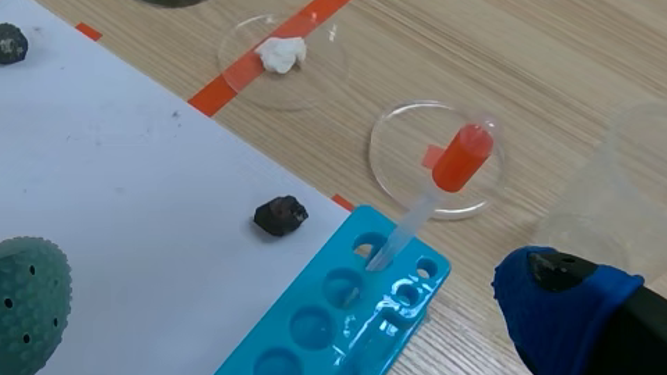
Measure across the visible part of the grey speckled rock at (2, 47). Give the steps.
Real size ≈ 2.4 cm
Opposite edges: (1, 63), (4, 24)
Size in pixels = sqrt((4 - 1)^2 + (63 - 24)^2) = 39 px
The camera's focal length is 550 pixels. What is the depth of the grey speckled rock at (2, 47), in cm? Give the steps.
Depth = focal length * real size / size in pixels = 550 * 2.4 / 39 = 33.8 cm
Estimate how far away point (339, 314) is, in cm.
22.0
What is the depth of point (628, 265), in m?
0.278
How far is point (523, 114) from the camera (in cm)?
38.2
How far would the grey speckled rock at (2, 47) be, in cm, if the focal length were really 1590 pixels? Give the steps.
Depth = focal length * real size / size in pixels = 1590 * 2.4 / 39 = 97.8 cm
